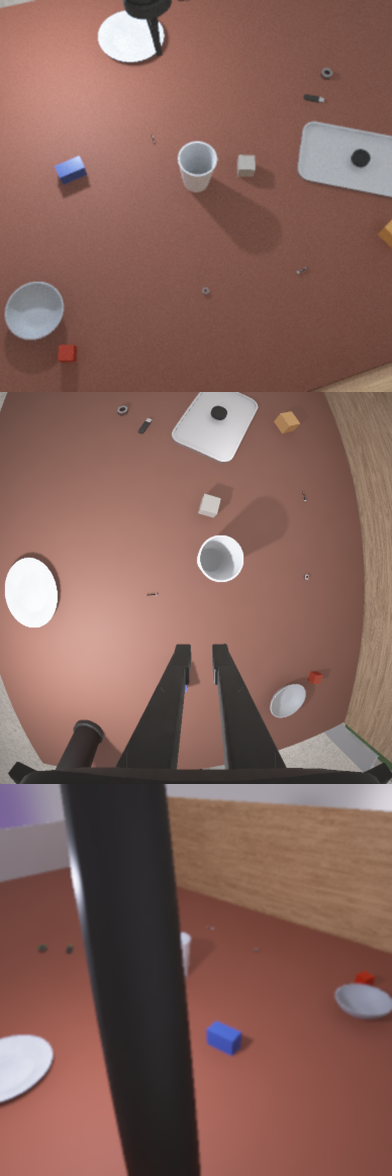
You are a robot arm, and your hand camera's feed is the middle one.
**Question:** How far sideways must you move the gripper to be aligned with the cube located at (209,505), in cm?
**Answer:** 1.7 cm right

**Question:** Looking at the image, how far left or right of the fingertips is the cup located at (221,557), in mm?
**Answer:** 43 mm right

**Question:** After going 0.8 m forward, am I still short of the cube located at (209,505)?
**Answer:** no

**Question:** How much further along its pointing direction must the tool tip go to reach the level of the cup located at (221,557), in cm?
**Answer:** ~38.7 cm

